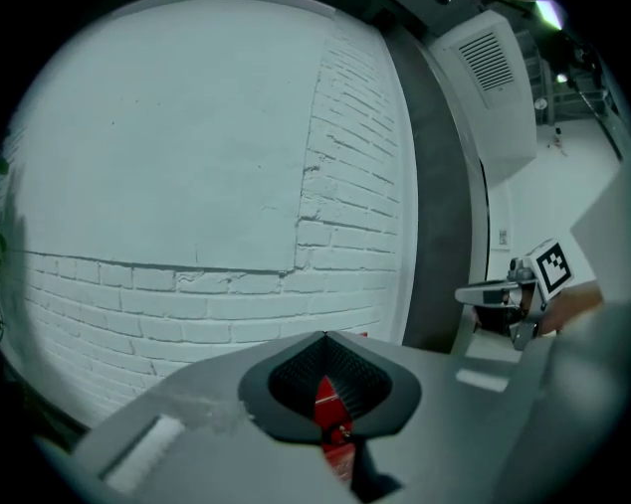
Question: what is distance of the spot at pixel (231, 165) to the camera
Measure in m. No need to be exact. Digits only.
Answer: 0.28

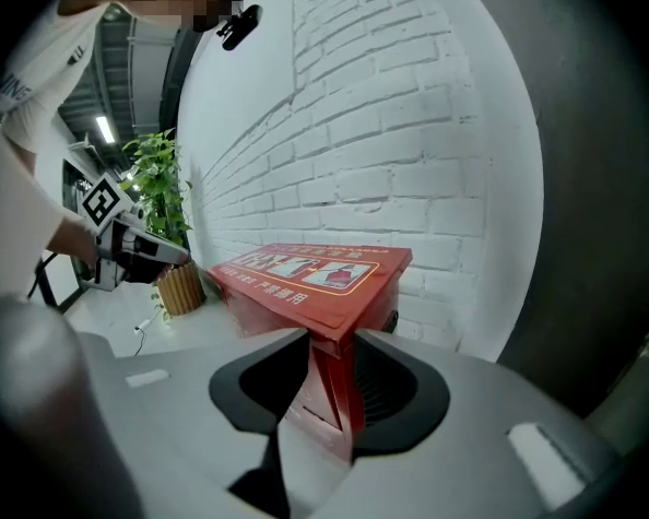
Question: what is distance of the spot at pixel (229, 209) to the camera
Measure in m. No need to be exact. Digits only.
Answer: 0.75

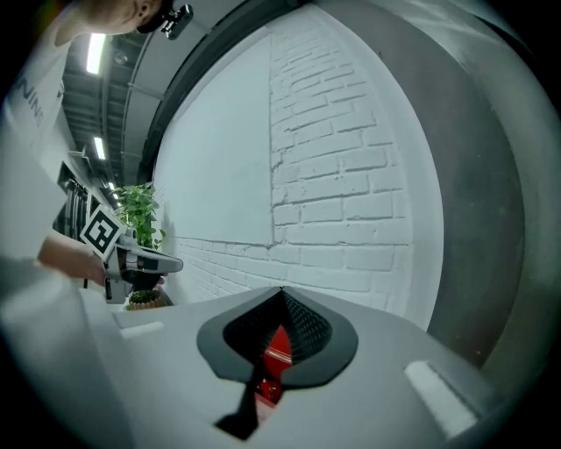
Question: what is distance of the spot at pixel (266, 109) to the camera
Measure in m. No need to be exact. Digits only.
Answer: 0.45

